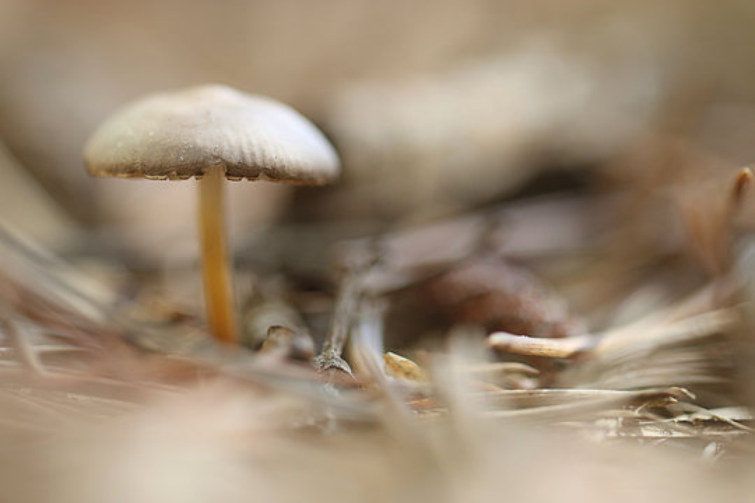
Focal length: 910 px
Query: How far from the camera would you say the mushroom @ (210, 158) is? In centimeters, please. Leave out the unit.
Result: 6.8
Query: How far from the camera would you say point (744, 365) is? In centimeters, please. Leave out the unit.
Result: 6.8
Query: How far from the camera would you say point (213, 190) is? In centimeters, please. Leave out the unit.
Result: 7.8
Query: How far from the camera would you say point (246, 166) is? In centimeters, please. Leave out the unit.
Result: 6.8
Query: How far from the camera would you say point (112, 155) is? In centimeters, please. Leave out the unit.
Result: 7.0
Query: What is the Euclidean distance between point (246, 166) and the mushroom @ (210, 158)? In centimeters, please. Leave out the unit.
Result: 0.3
